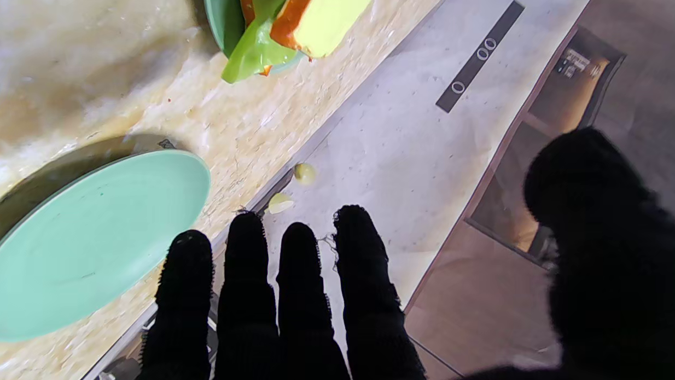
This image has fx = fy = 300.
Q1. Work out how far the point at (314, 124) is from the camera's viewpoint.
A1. About 53.1 cm from the camera.

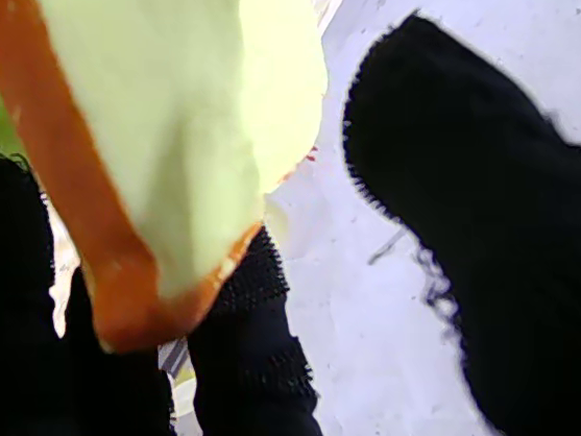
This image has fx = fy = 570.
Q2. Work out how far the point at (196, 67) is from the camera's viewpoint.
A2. About 8.3 cm from the camera.

